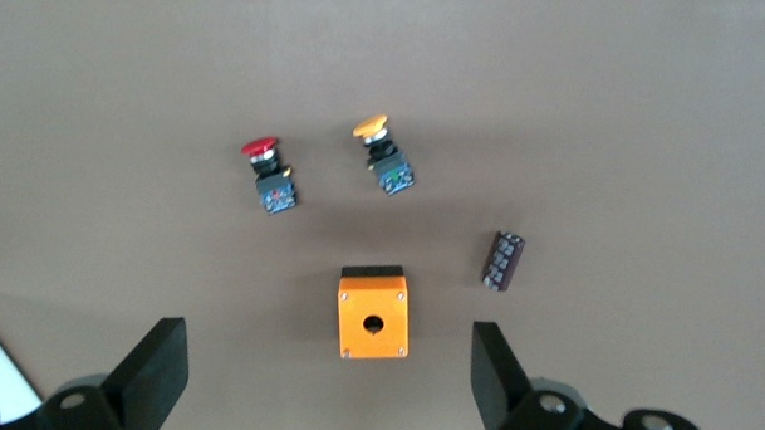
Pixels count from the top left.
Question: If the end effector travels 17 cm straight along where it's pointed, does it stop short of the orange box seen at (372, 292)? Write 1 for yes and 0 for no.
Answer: 1

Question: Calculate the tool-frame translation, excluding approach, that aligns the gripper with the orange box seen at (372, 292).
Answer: right: 2.0 cm, then down: 12.0 cm

